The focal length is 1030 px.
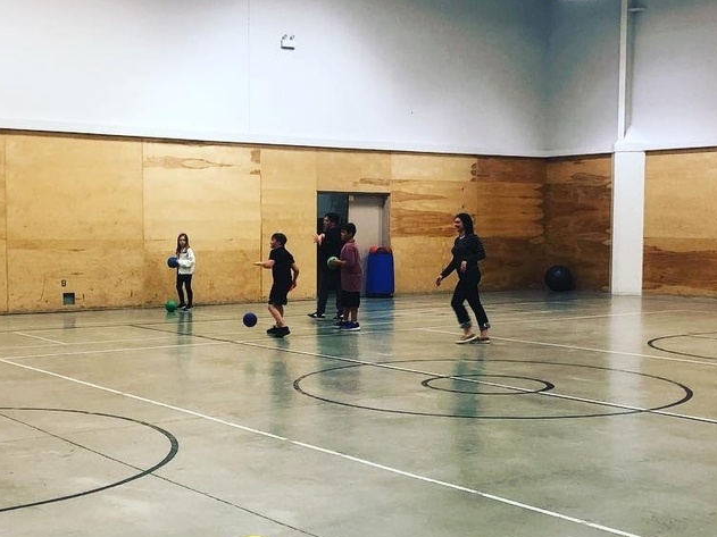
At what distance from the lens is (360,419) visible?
30.3ft

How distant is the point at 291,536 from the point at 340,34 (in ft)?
68.7

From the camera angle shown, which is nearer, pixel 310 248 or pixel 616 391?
pixel 616 391

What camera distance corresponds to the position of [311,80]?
985 inches

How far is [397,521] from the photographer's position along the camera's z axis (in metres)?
6.06

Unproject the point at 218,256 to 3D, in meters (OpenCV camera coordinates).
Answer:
(-3.23, -0.28, 23.84)

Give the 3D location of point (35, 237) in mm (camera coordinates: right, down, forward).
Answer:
(-6674, -629, 21326)

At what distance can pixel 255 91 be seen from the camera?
24028mm

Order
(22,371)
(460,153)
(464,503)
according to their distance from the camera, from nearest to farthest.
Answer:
(464,503)
(22,371)
(460,153)

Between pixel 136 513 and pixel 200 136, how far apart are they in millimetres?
17678

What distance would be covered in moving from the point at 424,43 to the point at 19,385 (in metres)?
18.2

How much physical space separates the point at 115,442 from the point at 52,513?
83.7 inches

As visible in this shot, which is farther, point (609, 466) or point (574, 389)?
point (574, 389)

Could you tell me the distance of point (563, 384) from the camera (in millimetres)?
11432

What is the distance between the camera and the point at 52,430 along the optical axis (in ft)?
28.9

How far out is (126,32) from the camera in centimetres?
2208

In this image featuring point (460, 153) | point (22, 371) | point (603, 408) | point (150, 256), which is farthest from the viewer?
point (460, 153)

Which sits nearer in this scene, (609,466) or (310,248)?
(609,466)

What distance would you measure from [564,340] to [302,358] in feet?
15.2

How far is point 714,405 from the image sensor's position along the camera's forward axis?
33.0ft

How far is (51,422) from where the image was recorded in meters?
9.14

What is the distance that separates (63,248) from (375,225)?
851cm

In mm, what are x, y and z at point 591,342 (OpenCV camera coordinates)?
(3556, 1132, 15752)
